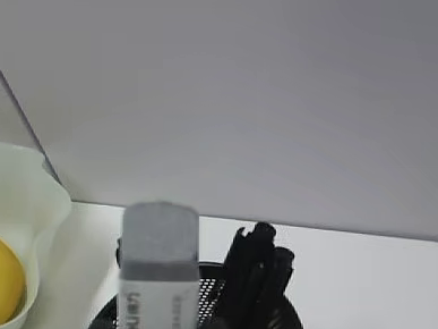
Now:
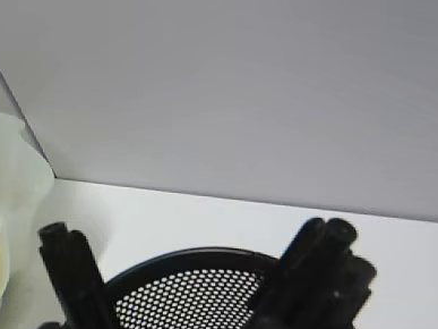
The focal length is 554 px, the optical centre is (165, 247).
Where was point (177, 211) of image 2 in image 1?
hidden
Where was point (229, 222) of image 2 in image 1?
[219, 240]
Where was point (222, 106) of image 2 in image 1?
[211, 144]
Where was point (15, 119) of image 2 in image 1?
[36, 153]
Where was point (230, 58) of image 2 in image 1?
[216, 107]
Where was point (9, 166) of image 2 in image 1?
[32, 192]
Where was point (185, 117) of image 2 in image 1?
[180, 152]
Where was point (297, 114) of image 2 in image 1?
[272, 151]
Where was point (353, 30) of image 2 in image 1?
[311, 89]
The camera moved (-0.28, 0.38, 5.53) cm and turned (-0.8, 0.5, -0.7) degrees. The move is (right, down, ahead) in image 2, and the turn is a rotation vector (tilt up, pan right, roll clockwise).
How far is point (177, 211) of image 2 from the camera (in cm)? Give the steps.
In image 1: hidden, so can't triangulate
Depth by eye ≈ 31.8 cm
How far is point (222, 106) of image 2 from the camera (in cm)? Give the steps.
In image 1: (211, 144)
Lens distortion: small
With the camera's turn undone = (211, 144) rotated by (0.8, -0.5, 0.7) degrees = (208, 137)
Disparity in y = 137 − 106 = 31 px
Pixels from centre = 137 − 247 = -110 px
Depth = (focal length × move down − pixels from centre × move ahead) / disparity = (554 × 0.38 − (-110) × 5.53) / 31 = (210.52 − (-608.3)) / 31 = 818.82 / 31 = 26.4 cm
